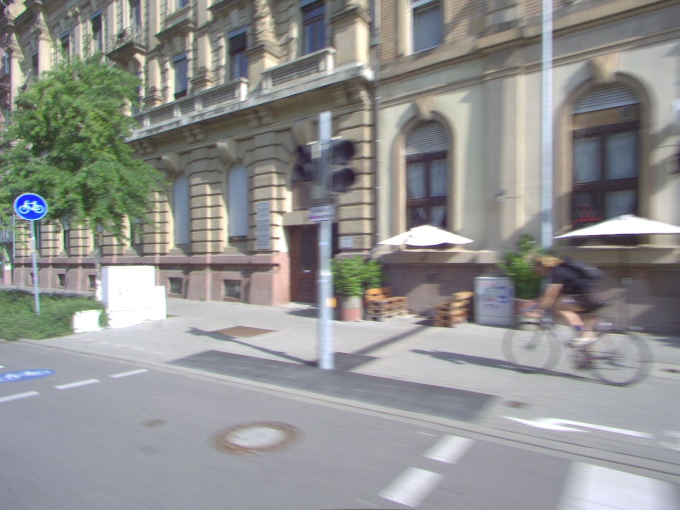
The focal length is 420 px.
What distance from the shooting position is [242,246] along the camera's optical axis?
15.1 meters

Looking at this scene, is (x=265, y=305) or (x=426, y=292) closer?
(x=426, y=292)

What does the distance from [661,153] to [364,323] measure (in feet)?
22.8

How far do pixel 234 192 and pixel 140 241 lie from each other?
720cm

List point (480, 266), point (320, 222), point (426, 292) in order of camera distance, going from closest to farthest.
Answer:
point (320, 222), point (480, 266), point (426, 292)

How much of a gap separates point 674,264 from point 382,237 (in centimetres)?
655

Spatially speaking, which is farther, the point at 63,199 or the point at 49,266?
the point at 49,266

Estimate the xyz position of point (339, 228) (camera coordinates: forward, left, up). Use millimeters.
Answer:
(16519, 15, 1021)

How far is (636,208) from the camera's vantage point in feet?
27.2

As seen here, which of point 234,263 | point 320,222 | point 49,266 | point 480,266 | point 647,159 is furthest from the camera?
point 49,266

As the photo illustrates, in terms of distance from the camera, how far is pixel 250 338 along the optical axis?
8.50 metres

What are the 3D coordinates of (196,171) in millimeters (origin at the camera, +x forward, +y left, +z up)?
(16216, 5394, 3028)

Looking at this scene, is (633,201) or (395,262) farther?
(395,262)

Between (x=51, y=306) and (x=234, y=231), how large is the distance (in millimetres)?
6162

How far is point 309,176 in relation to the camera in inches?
244

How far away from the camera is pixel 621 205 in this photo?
8.43 m

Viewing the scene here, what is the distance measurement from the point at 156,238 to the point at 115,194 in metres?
5.92

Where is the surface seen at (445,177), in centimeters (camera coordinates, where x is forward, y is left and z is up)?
(1085, -278, 195)

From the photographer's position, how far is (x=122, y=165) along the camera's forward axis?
447 inches

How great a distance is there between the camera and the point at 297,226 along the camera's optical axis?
1408cm

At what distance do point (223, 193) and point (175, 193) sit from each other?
10.8ft

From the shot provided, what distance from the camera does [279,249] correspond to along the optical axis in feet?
45.3

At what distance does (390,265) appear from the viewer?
1130cm
